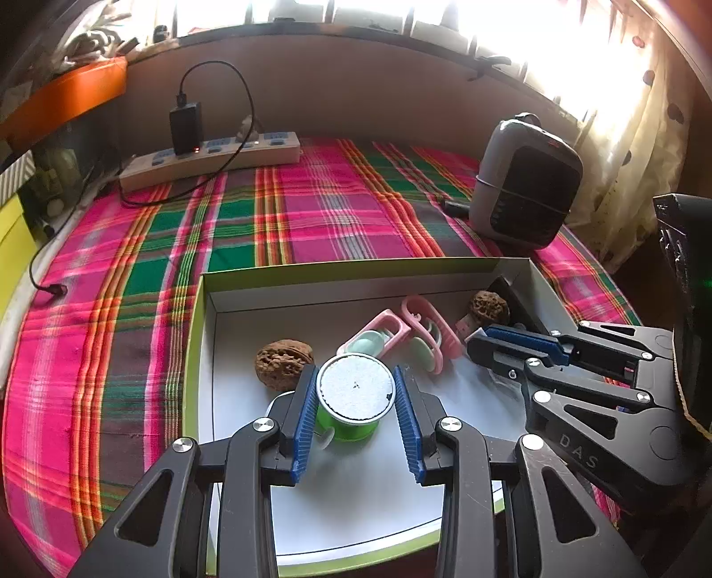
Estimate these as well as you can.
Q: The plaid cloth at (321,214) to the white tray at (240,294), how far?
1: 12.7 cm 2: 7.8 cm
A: 1: 12.7 cm
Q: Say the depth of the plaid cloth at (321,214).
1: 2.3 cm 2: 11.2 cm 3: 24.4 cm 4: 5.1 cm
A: 3: 24.4 cm
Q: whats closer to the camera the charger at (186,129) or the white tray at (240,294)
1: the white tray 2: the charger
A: 1: the white tray
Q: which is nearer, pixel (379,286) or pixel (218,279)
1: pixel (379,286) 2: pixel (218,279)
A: 2: pixel (218,279)
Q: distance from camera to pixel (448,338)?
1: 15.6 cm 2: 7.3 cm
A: 1: 15.6 cm
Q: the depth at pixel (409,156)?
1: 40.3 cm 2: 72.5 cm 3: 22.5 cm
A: 1: 40.3 cm
